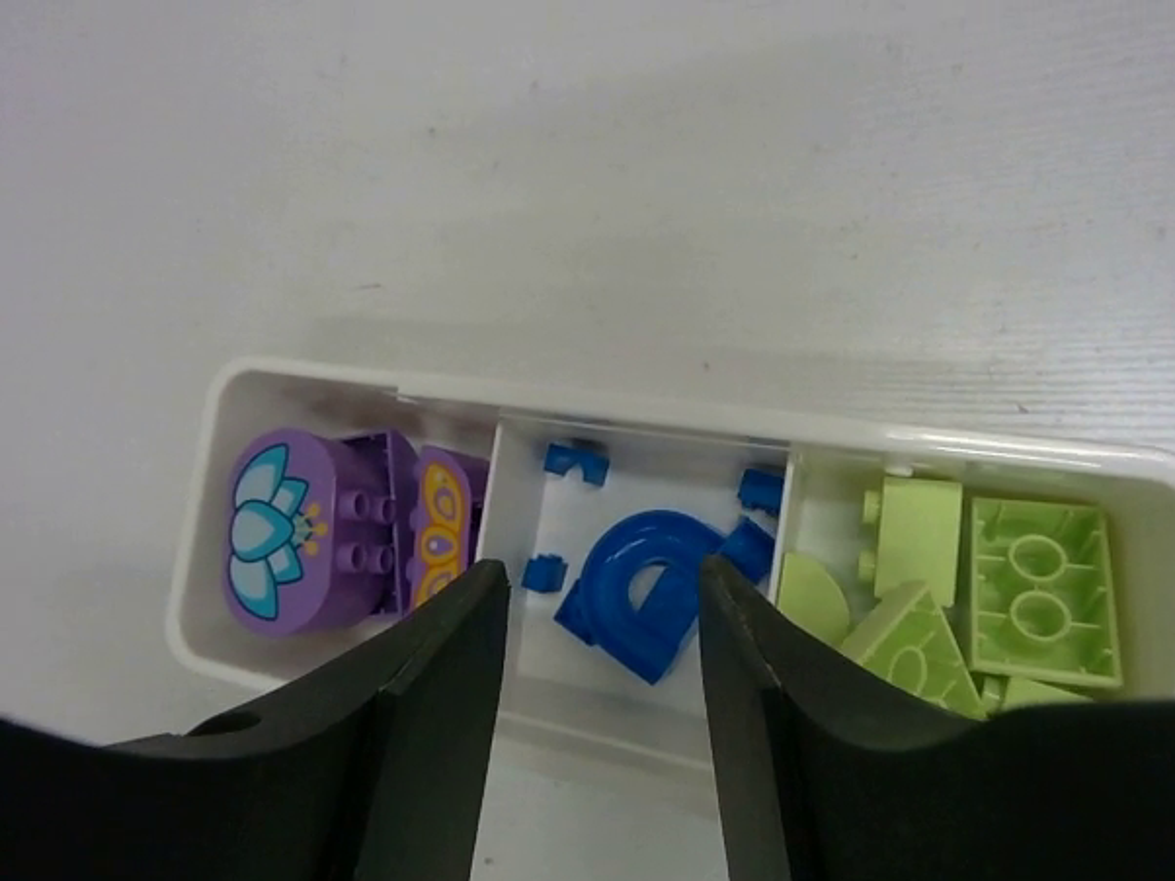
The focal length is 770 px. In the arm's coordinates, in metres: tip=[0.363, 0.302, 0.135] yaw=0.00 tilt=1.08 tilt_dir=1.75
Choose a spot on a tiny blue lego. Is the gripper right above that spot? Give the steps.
Tiny blue lego: at (762, 489)
Where the gripper would land: (719, 588)
Offset right in the picture ≈ 0.017 m
Offset up in the picture ≈ 0.029 m
Picture right, in the arm's axes = (cos(yaw), sin(yaw)) = (cos(0.00), sin(0.00)) = (1.000, 0.000)
Picture up, in the arm's axes = (-sin(yaw), cos(yaw)) = (0.000, 1.000)
Move = offset right × picture right + offset up × picture up = 0.017 × (1.000, 0.000) + 0.029 × (0.000, 1.000) = (0.017, 0.029) m
Goal = tip + move = (0.363, 0.302) + (0.017, 0.029) = (0.380, 0.331) m
Length of the move = √(0.017² + 0.029²) = 0.034 m
Lined up (within 0.02 m)? 0.034 ≥ 0.02, so no
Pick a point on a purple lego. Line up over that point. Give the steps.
Purple lego: at (319, 542)
Where the gripper would land: (719, 588)
Offset right in the picture ≈ -0.107 m
Offset up in the picture ≈ 0.014 m
Picture right, in the arm's axes = (cos(yaw), sin(yaw)) = (cos(0.00), sin(0.00)) = (1.000, 0.000)
Picture up, in the arm's axes = (-sin(yaw), cos(yaw)) = (0.000, 1.000)
Move = offset right × picture right + offset up × picture up = -0.107 × (1.000, 0.000) + 0.014 × (0.000, 1.000) = (-0.107, 0.014) m
Goal = tip + move = (0.363, 0.302) + (-0.107, 0.014) = (0.256, 0.316) m
Length of the move = √((-0.107)² + 0.014²) = 0.108 m
Lined up before the move (within 0.02 m)? 0.108 ≥ 0.02, so no
